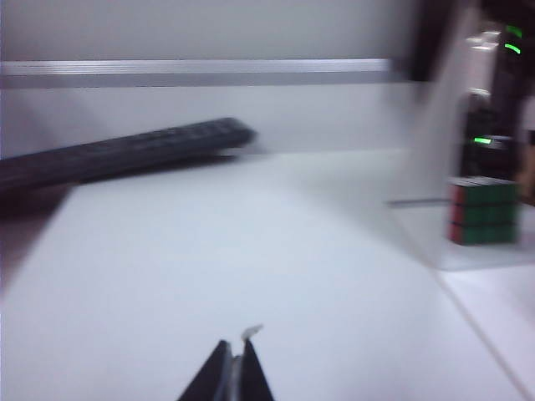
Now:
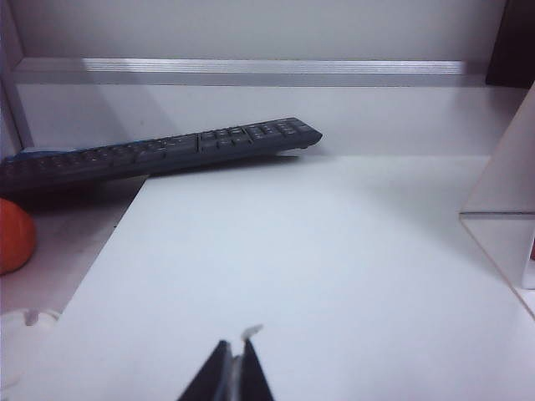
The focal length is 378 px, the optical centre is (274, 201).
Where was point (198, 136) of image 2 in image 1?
[131, 139]
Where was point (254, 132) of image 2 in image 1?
[189, 133]
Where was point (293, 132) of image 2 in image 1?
[230, 131]
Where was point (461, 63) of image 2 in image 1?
[386, 61]
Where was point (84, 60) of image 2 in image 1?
[3, 63]
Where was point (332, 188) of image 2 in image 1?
[269, 185]
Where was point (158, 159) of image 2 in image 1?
[88, 164]
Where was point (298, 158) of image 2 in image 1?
[233, 157]
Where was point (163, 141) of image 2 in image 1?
[94, 145]
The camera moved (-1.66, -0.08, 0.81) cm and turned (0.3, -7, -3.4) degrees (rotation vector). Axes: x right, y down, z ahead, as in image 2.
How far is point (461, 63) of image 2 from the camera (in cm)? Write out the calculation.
Match in image 1: (386, 61)
Lens distortion: small
Without the rotation = (386, 61) rotated by (-0.3, 7, 3.4) degrees = (447, 65)
Shift in x = 447 - 461 = -14 px
Pixels from centre = 447 - 274 = 173 px
Depth = (focal length * move right - pixels from centre * move ahead) / shift = (378 * (-1.66) - 173 * 0.81) / (-14) = (-627.48 - 140.13) / (-14) = -767.61 / (-14) = 54.8 cm
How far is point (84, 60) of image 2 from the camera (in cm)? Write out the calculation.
Match in image 1: (3, 63)
Lens distortion: small
Without the rotation = (3, 63) rotated by (-0.3, 7, 3.4) degrees = (76, 62)
Shift in x = 76 - 84 = -8 px, too small to triangulate
Depth: about 53.6 cm
